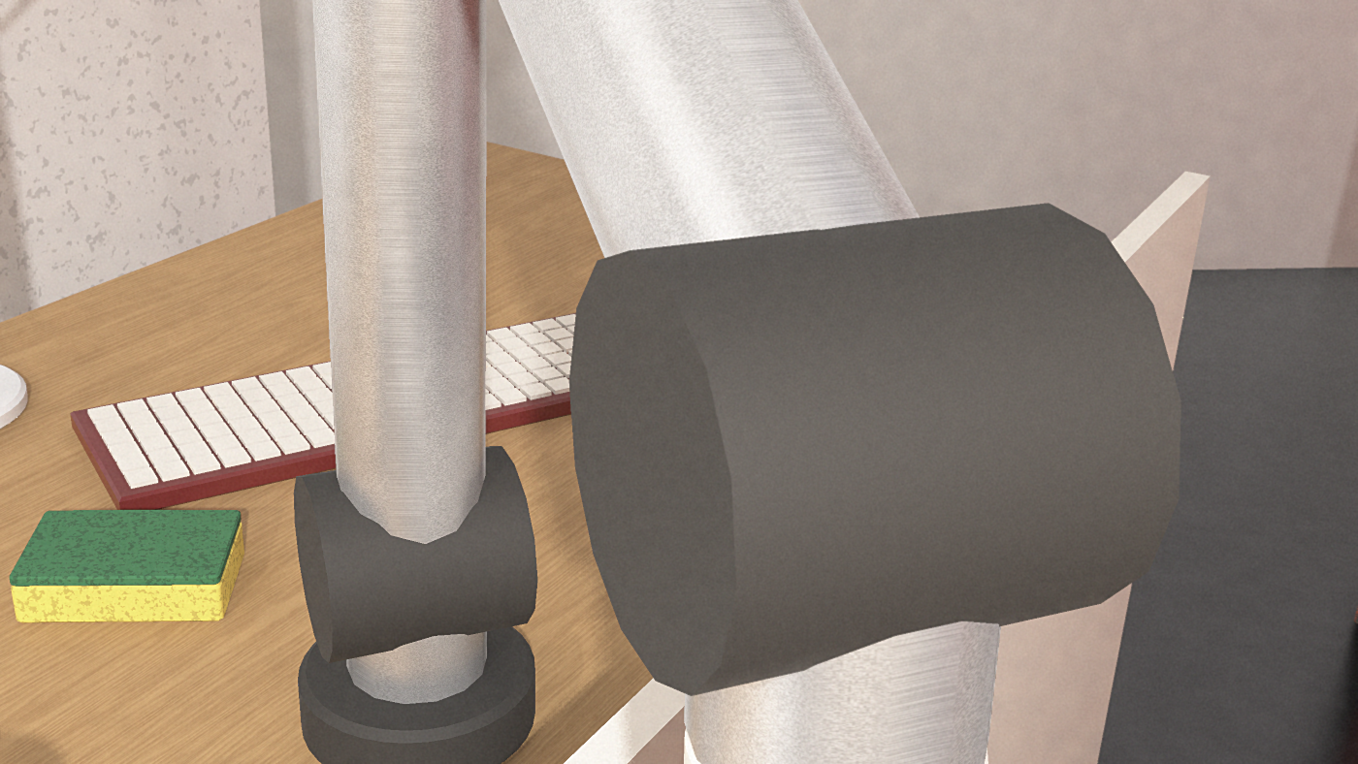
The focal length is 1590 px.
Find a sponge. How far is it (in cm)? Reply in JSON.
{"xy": [128, 566], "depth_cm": 85.1}
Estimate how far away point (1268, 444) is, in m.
3.165
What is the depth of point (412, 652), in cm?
73.4
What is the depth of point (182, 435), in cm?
101.2
